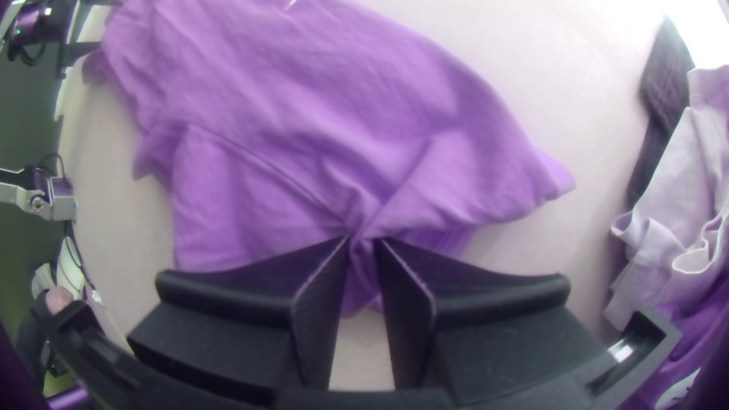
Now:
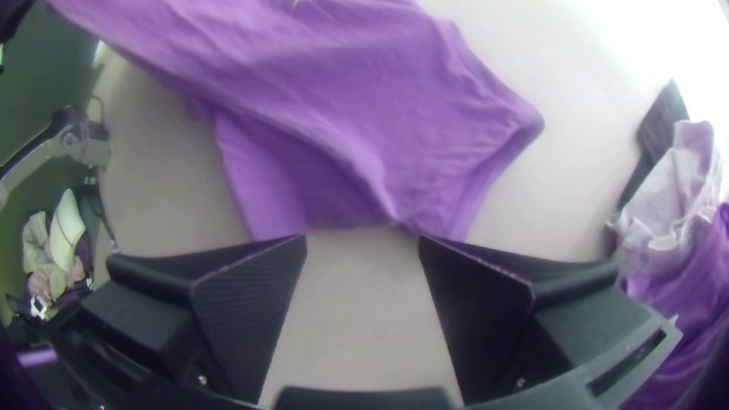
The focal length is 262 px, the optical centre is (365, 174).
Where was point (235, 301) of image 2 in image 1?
on the gripper
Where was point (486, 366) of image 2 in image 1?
on the gripper
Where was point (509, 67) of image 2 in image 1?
[433, 26]
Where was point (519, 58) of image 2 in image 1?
[449, 11]
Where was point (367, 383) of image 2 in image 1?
out of view
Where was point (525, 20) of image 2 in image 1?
out of view
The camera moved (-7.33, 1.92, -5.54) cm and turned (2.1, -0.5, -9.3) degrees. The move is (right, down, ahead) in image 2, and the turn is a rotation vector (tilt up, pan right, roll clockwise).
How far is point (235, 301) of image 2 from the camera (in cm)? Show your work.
In image 1: it moves with the camera, so can't triangulate
Estimated depth ~ 5.2 cm
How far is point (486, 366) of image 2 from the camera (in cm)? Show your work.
In image 1: it moves with the camera, so can't triangulate
Estimated depth ~ 5.2 cm
